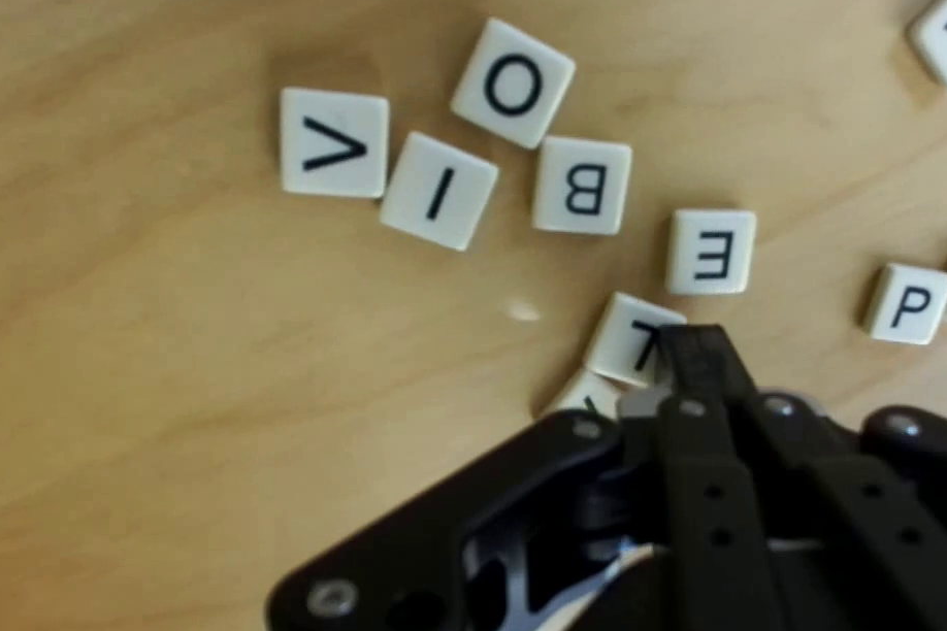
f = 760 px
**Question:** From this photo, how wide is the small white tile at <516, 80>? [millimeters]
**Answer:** 18 mm

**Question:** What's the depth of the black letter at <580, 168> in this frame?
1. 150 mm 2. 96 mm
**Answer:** 1.

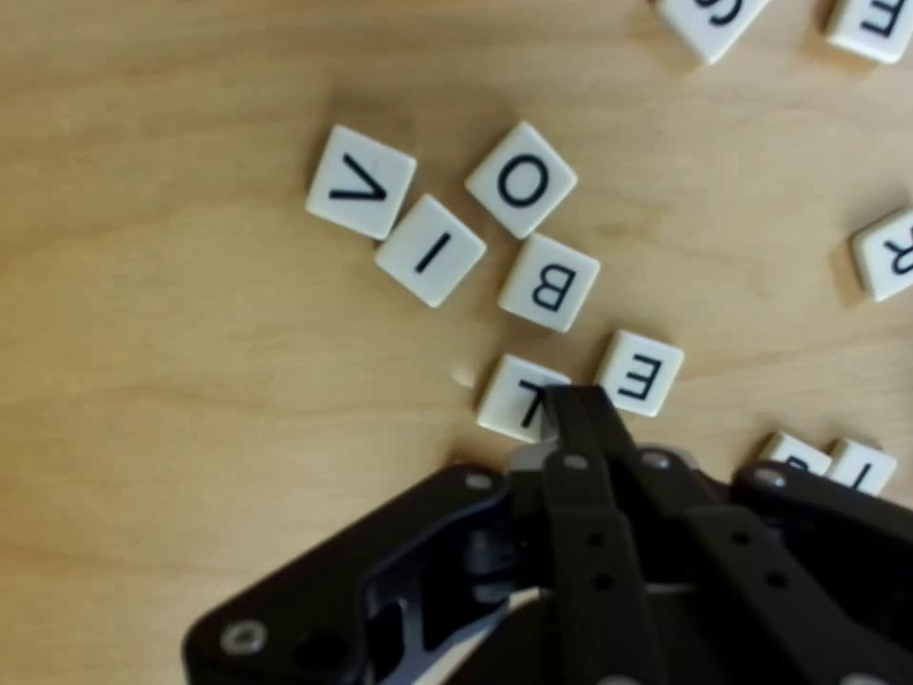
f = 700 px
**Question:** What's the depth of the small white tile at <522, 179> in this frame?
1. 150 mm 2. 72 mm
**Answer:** 1.

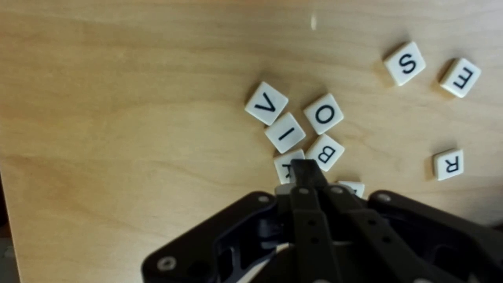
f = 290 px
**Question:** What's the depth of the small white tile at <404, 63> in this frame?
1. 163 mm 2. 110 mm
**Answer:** 1.

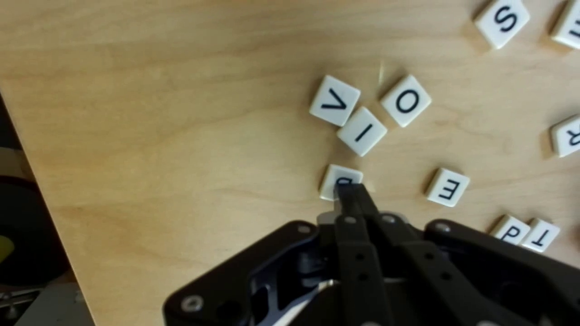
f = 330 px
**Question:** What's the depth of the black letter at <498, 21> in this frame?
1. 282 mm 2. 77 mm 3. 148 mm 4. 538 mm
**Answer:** 3.

